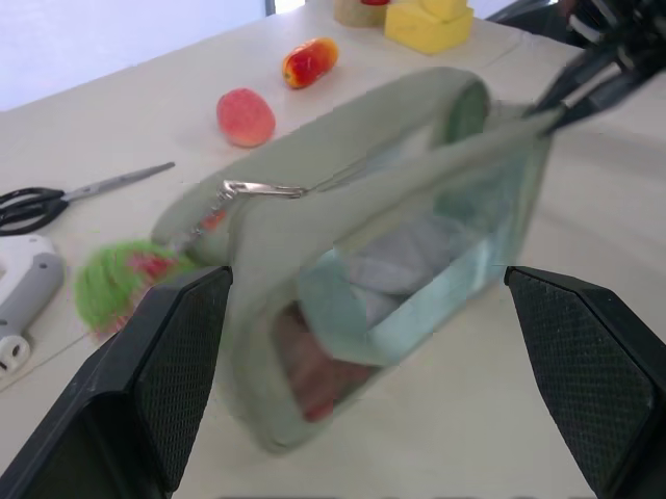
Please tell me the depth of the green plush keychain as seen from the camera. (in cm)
19.4 cm from the camera.
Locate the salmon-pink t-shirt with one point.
There isn't a salmon-pink t-shirt in this view.
